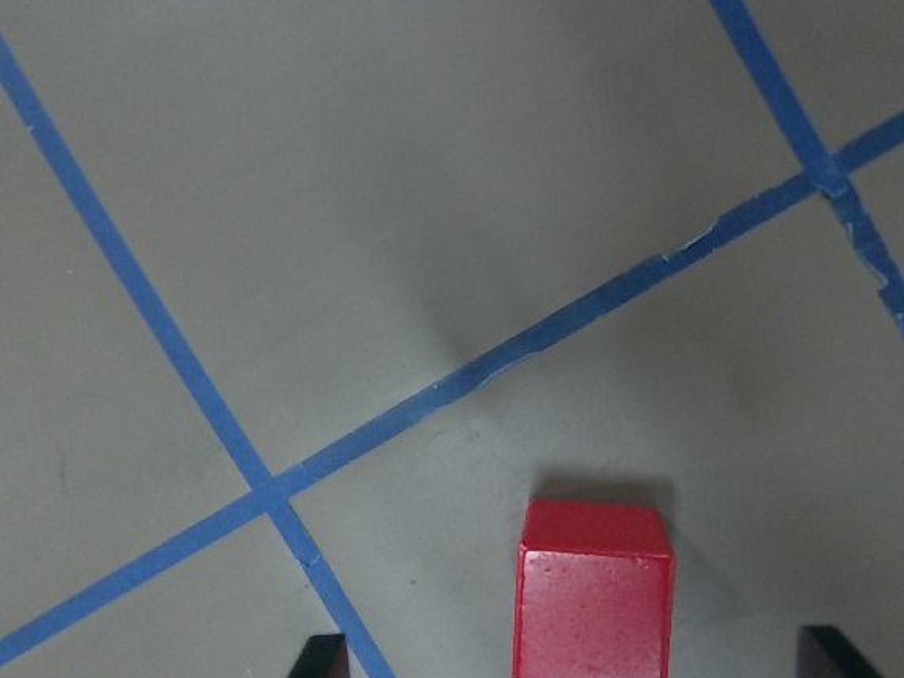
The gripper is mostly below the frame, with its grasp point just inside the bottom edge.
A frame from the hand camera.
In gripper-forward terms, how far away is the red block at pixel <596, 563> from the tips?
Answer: 0.054 meters more.
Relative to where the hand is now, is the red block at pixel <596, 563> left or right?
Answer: Right, as far as I can tell.
